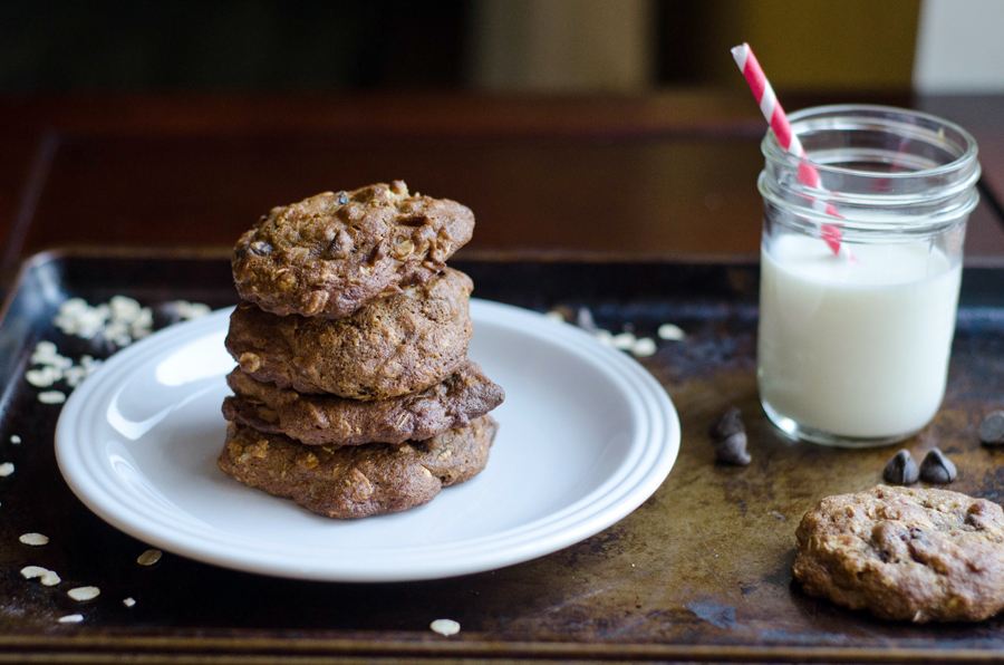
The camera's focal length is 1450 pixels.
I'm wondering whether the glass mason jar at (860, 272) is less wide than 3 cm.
No.

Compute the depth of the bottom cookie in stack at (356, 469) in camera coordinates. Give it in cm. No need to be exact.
42 cm.

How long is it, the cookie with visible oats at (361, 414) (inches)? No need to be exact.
3 in.

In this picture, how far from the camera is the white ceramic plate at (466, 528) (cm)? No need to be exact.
41 cm.

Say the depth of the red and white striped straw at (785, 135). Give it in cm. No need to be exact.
45 cm.

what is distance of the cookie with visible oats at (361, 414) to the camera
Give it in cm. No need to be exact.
41 cm.

